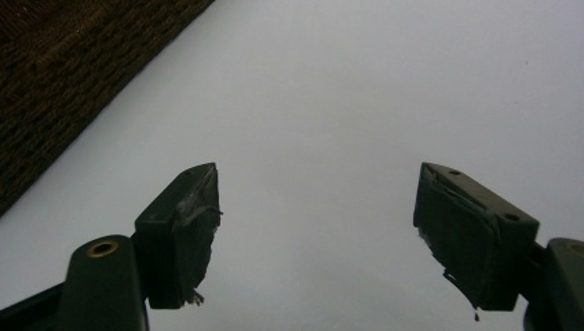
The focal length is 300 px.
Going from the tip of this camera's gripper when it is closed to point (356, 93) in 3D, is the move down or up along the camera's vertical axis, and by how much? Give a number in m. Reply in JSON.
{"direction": "up", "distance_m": 0.065}

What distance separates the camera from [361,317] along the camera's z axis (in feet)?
0.562

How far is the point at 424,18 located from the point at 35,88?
1.127ft

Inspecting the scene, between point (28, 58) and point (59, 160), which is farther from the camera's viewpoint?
point (59, 160)

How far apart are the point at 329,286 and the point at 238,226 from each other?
0.246ft

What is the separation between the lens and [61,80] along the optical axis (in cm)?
26.5

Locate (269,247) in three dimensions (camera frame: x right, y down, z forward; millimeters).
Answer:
(-15, 56, 202)

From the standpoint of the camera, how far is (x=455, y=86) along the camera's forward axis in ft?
0.741

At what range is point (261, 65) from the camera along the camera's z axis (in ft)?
0.941

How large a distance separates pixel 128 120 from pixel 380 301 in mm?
271

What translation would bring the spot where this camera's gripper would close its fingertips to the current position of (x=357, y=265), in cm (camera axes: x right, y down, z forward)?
(3.2, 5.5, 7.2)

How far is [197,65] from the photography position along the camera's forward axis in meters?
0.307

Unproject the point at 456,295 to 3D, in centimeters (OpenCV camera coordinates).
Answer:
(9.2, 7.3, 16.6)

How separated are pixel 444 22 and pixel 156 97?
10.88 inches

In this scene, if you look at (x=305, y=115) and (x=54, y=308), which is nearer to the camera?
(x=54, y=308)

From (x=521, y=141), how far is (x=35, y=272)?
0.370 metres

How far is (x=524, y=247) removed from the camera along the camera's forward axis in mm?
65

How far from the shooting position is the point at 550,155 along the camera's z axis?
0.615 feet

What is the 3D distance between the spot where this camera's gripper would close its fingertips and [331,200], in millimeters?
99

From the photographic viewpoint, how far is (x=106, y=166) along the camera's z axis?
0.888ft

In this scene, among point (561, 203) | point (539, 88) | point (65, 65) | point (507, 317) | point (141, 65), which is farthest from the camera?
point (141, 65)

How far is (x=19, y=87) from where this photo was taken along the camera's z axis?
0.245 metres

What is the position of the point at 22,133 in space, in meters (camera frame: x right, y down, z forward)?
(-0.232, -0.028, 0.257)

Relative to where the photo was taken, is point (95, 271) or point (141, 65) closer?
point (95, 271)

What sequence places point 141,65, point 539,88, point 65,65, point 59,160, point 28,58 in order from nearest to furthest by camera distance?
point 539,88 < point 28,58 < point 65,65 < point 59,160 < point 141,65

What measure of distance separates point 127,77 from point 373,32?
0.253 m

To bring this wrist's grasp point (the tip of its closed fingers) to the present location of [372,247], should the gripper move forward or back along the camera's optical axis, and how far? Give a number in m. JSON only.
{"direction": "forward", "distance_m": 0.075}
